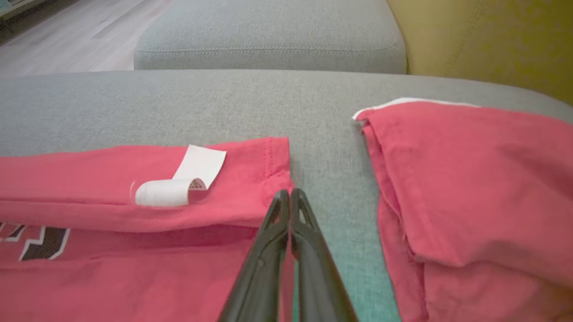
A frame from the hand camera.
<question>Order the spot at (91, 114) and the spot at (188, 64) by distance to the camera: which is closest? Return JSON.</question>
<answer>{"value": "spot at (91, 114)"}</answer>
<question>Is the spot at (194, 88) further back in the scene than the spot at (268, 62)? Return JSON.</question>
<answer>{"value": false}</answer>
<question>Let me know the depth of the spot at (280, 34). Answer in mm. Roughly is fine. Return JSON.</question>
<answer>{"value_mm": 387}</answer>
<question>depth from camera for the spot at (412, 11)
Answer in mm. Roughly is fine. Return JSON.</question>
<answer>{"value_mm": 415}</answer>
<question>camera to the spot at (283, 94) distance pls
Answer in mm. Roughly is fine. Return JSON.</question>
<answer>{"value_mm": 231}</answer>
